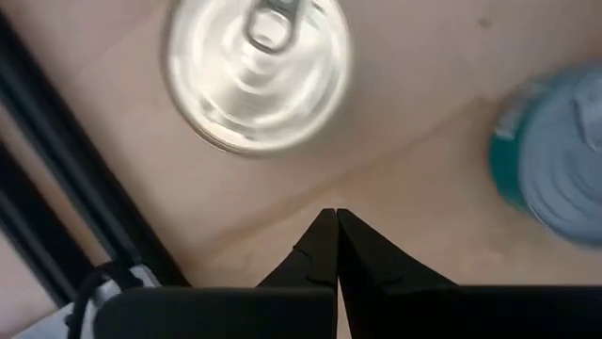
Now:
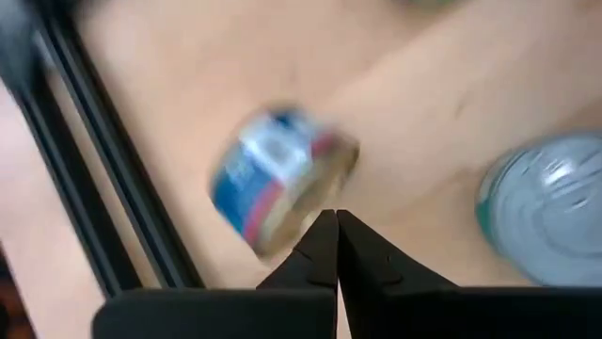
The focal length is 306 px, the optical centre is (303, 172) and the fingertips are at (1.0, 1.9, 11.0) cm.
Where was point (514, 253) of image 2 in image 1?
[538, 199]
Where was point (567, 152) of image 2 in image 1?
out of view
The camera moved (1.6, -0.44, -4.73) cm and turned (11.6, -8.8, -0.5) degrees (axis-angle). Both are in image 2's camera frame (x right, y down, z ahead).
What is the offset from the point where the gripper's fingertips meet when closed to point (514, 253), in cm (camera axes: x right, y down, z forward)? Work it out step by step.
In image 1: (538, 199)
Lens distortion: small
Corrected for the turn = (538, 199) rotated by (-11.6, 8.8, 0.5) degrees = (637, 276)
Parallax in x = 637 - 514 = 123 px
Pixels from centre = 637 - 303 = 334 px
Depth = (focal length × move right - pixels from centre × move ahead) / parallax = (306 × 1.6 - 334 × (-4.73)) / 123 = (489.6 - (-1579.82)) / 123 = 2069.42 / 123 = 16.8 cm
Right of the camera = (x - centre x) × depth / focal length = (514 - 303) × 16.8 / 306 = 11.6 cm
Down from the camera = (y - centre y) × depth / focal length = (253 - 172) × 16.8 / 306 = 4.4 cm
From the fingertips = (right, down, depth) - fingertips = (11.6, 4.4, 16.8) - (1.0, 1.9, 11.0) = (10.6, 2.5, 5.8) cm
If I closed now, would that point be between the fingertips? no
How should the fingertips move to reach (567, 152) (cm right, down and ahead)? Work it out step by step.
In image 1: out of view, so can't triangulate
Depth by eye ≈ 16.2 cm
Right of the camera ≈ 14.2 cm
Down from the camera ≈ -1.1 cm
From the fingertips = (right, down, depth) - fingertips = (14.2, -1.1, 16.2) - (1.0, 1.9, 11.0) = (13.2, -3.0, 5.2) cm
If I closed now, would that point be between the fingertips? no
